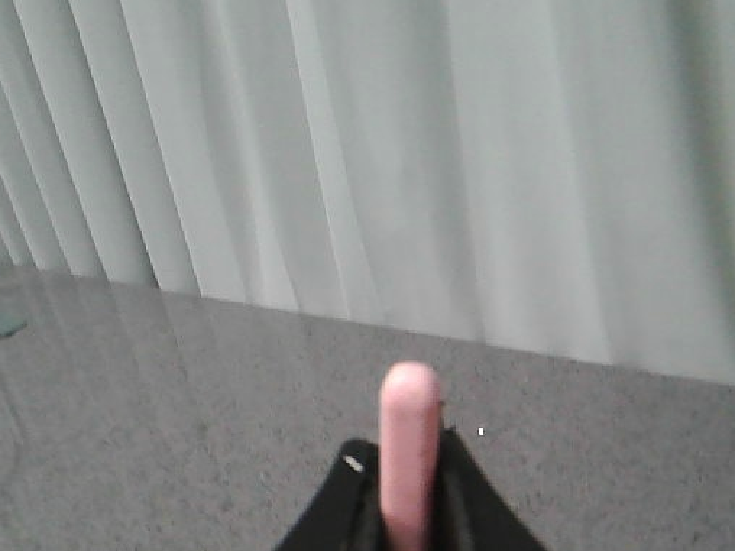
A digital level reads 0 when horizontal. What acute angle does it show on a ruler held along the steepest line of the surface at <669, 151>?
86°
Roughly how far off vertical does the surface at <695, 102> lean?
5°
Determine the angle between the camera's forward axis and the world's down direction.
70°
